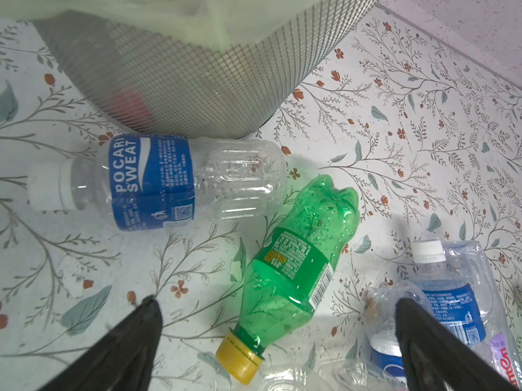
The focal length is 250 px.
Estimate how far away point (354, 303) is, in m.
0.25
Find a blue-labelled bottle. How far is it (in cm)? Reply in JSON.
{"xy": [153, 181], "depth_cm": 15.1}
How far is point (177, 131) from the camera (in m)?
0.18
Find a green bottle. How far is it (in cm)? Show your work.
Position in the image: (291, 269)
Edges: (252, 259), (321, 299)
Size in pixels = sqrt((321 - 252)**2 + (299 - 259)**2) = 80 px
Real size ~ 5.8 cm
Depth = focal length * real size / size in pixels = 250 * 5.8 / 80 = 18.1 cm
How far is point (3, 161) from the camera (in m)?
0.17
